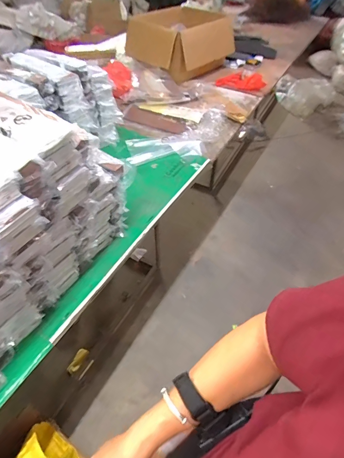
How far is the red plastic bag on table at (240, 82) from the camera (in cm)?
153.2
